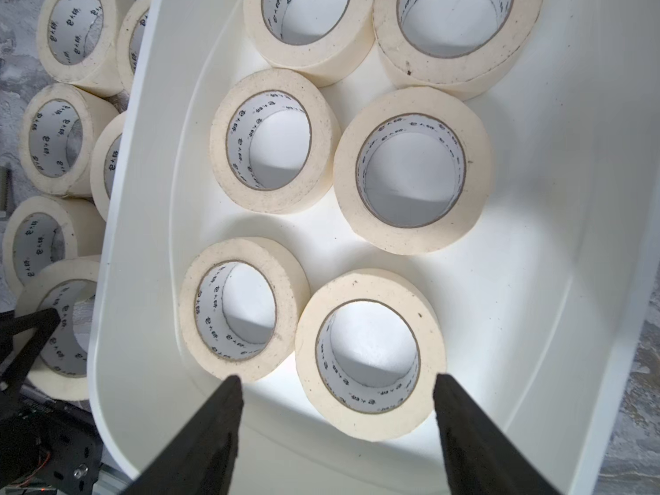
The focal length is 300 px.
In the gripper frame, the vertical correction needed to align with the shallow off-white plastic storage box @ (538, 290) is 51 mm down.
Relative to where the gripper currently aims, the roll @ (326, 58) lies 14 mm left and 93 mm up.
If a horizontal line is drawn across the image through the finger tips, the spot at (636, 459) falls below it.
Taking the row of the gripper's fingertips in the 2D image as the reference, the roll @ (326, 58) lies above it.
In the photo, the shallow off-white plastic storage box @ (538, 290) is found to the right of the gripper.
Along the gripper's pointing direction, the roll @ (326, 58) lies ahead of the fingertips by 213 mm.
